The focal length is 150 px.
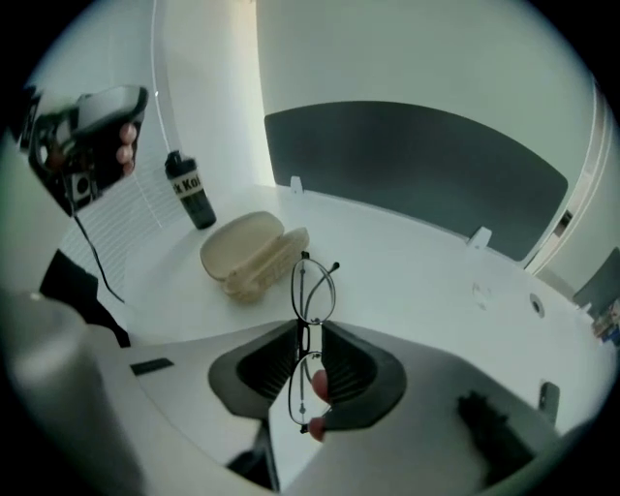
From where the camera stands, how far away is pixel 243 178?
0.643 metres

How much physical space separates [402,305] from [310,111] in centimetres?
45.2

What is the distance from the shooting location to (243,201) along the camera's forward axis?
485 mm

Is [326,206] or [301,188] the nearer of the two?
[326,206]

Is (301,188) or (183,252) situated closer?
(183,252)

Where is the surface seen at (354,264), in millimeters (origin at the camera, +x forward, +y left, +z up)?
(242, -74, -32)

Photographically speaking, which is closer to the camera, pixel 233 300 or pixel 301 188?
pixel 233 300

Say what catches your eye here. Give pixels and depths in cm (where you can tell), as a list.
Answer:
- beige glasses case (253, 255)
- white table (408, 282): 20.5 cm

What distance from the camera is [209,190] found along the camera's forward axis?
54.3 centimetres

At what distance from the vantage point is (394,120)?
0.213 m

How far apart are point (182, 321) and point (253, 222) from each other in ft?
0.723

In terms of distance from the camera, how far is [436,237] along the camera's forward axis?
0.883 ft

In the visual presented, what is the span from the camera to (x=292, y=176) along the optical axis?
44.9 centimetres

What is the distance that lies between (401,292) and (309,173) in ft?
1.260

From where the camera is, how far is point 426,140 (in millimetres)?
202

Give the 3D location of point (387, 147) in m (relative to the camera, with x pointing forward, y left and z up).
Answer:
(0.255, -0.163, 0.209)

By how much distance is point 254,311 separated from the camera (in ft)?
0.640

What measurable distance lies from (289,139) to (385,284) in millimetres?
443
